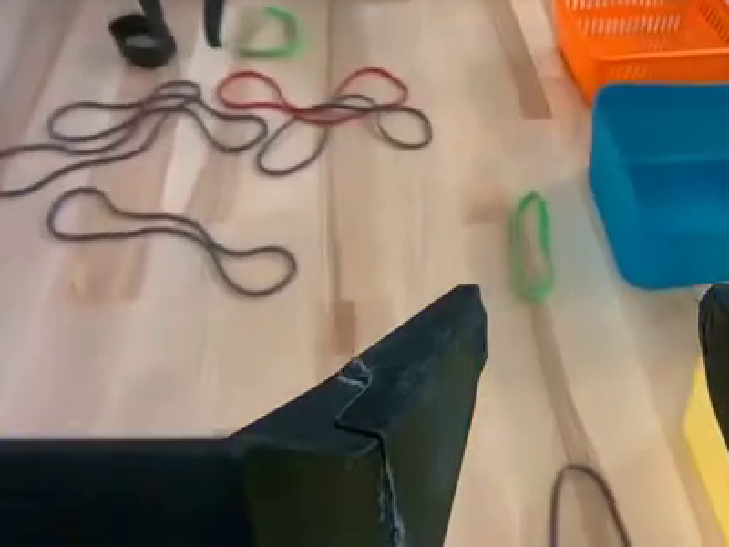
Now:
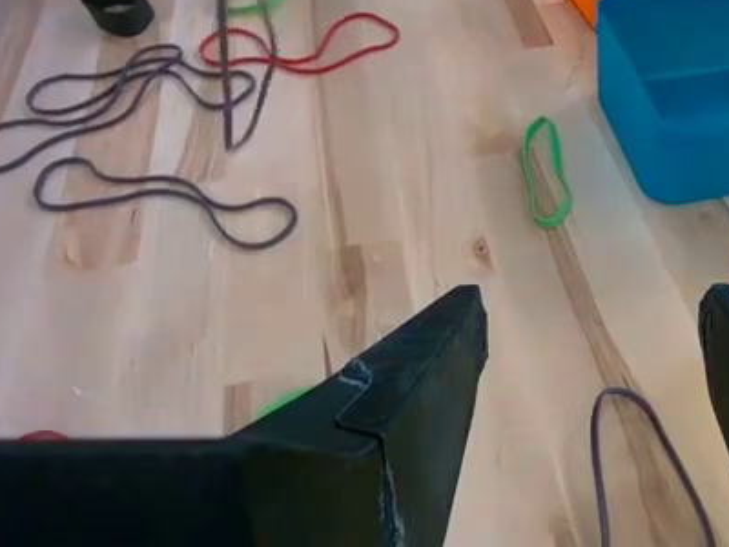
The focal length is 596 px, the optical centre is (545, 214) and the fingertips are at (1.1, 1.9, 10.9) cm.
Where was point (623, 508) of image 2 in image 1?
out of view
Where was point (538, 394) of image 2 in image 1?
[505, 464]
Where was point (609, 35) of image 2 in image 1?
[603, 124]
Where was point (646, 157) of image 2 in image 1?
[627, 243]
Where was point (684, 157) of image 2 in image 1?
[661, 252]
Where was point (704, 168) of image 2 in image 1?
[679, 259]
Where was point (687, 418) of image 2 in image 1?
[640, 497]
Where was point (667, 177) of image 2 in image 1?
[645, 263]
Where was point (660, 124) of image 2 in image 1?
[643, 215]
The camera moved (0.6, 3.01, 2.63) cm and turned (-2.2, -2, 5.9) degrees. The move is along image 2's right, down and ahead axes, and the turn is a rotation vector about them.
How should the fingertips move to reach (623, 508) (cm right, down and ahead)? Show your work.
Same point in image 1: out of view, so can't triangulate
Depth ≈ 23.9 cm
Right of the camera = (x − centre x) × depth ÷ focal length = (623 − 545) × 23.9 ÷ 596 = 3.1 cm
Down from the camera = (y − centre y) × depth ÷ focal length = (508 − 214) × 23.9 ÷ 596 = 11.8 cm
From the fingertips = (right, down, depth) − fingertips = (3.1, 11.8, 23.9) − (1.1, 1.9, 10.9) = (2.0, 9.9, 13.0) cm
If I closed now, would that point be between the fingertips? no
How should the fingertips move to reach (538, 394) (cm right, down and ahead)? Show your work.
Same point in image 1: (505, 464)
Lens distortion: small
Corrected for the turn = (505, 464) rotated by (2.2, 2, -5.9) degrees = (551, 439)
Disparity in y = 439 − 394 = 45 px
Pixels from centre = 439 − 214 = 225 px
Depth = (focal length × move down − pixels from centre × move ahead) ÷ disparity = (596 × 3.01 − 225 × 2.63) ÷ 45 = (1793.96 − 591.75) ÷ 45 = 1202.21 ÷ 45 = 26.7 cm
Right of the camera = (x − centre x) × depth ÷ focal length = (538 − 545) × 26.7 ÷ 596 = -0.3 cm
Down from the camera = (y − centre y) × depth ÷ focal length = (394 − 214) × 26.7 ÷ 596 = 8.1 cm
From the fingertips = (right, down, depth) − fingertips = (-0.3, 8.1, 26.7) − (1.1, 1.9, 10.9) = (-1.4, 6.2, 15.8) cm
If I closed now, would that point be between the fingertips? no
